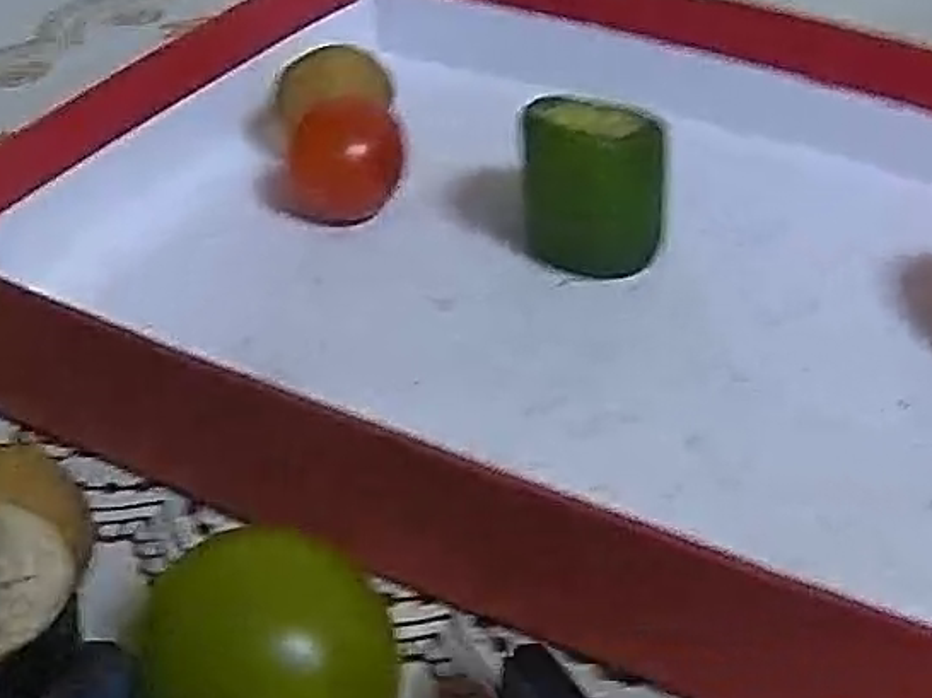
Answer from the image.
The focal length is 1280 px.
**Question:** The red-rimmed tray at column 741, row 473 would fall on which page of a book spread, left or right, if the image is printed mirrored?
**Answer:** Left

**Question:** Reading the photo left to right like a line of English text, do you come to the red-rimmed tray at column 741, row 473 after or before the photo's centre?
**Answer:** After

